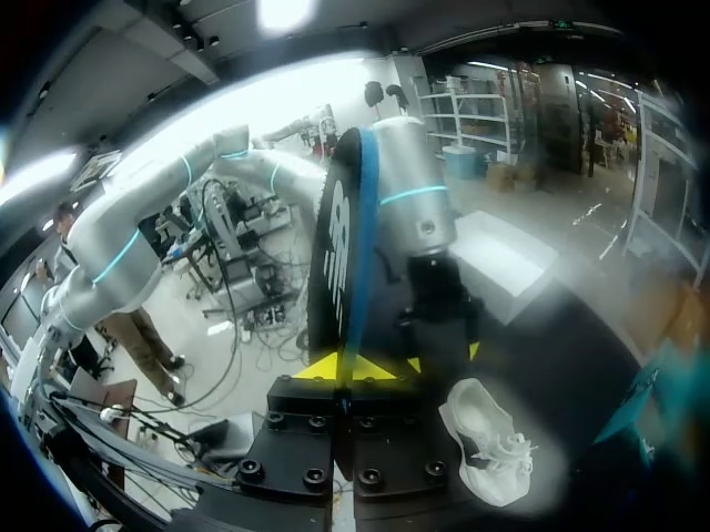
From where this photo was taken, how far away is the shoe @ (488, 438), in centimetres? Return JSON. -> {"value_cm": 24.6}
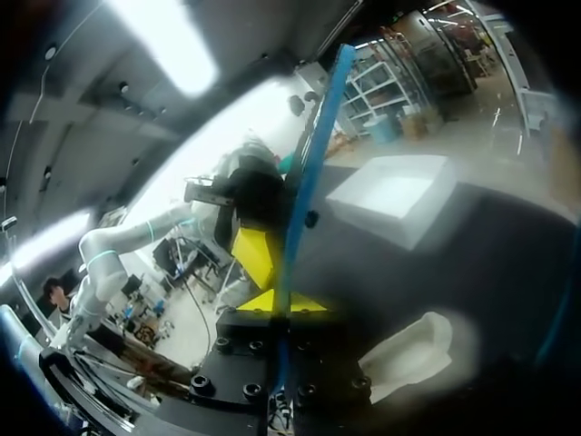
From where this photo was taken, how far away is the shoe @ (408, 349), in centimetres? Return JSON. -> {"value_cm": 18.5}
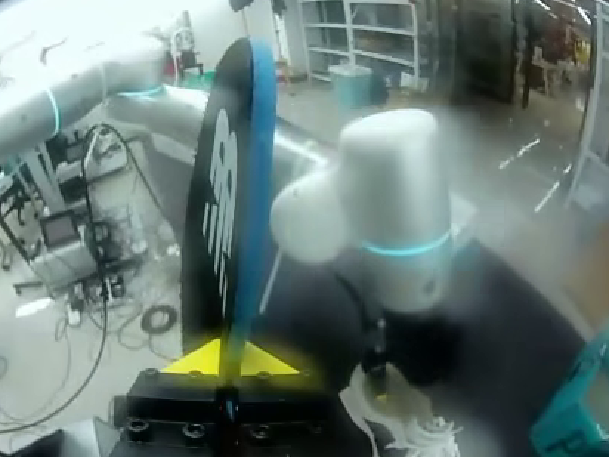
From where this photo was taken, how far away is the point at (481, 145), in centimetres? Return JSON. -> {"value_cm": 295.9}
